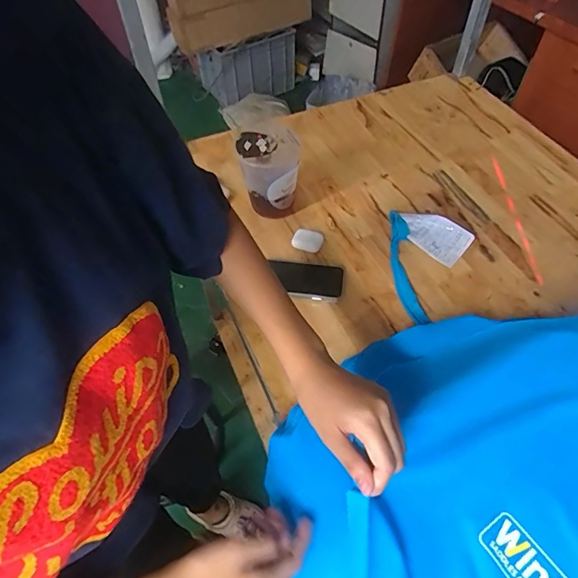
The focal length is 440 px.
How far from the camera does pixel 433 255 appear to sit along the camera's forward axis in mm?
780

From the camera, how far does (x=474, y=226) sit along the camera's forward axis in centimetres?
81.5

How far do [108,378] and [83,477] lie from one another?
0.064m

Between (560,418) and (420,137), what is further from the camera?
(420,137)

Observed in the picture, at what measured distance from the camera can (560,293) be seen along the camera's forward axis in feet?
2.399

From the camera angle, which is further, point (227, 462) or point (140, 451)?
point (227, 462)

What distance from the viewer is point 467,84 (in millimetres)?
1112

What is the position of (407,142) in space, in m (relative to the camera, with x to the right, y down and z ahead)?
(0.265, -0.326, 0.977)

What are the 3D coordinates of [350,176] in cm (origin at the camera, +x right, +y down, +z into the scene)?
(12.8, -23.5, 92.0)

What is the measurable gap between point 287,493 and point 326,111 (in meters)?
0.865

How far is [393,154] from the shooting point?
0.947m

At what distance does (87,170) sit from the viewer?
26.8 centimetres

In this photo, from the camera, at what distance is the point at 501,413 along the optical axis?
0.509 meters

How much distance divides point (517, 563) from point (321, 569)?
0.200 metres

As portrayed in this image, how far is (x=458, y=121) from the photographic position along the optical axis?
1015mm

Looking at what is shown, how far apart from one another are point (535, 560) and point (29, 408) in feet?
1.596

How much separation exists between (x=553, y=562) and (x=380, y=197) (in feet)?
2.101

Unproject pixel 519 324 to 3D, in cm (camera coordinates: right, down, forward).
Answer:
(32.2, 5.0, 60.3)

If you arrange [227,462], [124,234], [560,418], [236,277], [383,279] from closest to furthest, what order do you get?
1. [124,234]
2. [236,277]
3. [560,418]
4. [383,279]
5. [227,462]

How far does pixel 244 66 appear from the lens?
238.2 cm

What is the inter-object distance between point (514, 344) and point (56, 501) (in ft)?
1.770

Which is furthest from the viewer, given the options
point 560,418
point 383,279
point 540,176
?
point 540,176

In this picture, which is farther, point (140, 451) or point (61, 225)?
point (140, 451)
